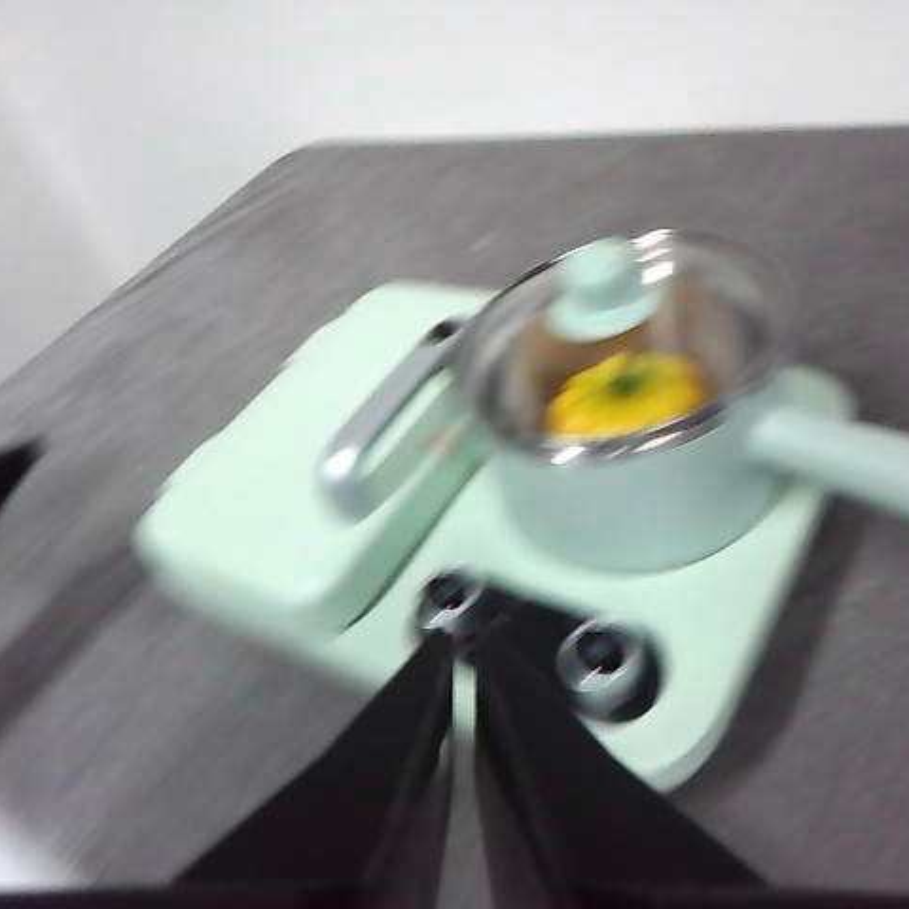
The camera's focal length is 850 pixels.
How big is the lid at pixel column 620, row 349 along its longest side?

0.155 meters

For this image, determine the depth of the chrome handle at pixel column 341, row 478.

0.443 meters

For this image, determine the depth of the lid at pixel column 620, row 349.

0.416 meters

Give me the direct distance from the chrome handle at pixel column 341, row 478 to the yellow pumpkin at pixel column 627, row 392.

0.154 meters

